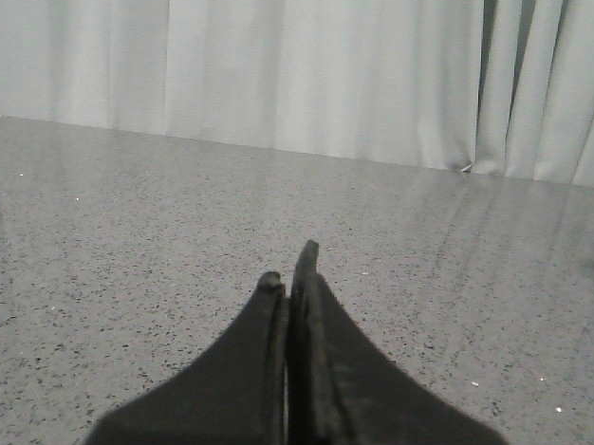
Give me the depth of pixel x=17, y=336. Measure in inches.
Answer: 10.3 inches
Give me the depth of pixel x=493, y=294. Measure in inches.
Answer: 14.8 inches
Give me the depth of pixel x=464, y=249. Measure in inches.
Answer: 18.2 inches
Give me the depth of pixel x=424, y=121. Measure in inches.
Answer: 30.3 inches
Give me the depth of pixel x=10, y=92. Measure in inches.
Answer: 29.6 inches
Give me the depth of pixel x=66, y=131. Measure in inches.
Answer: 28.5 inches
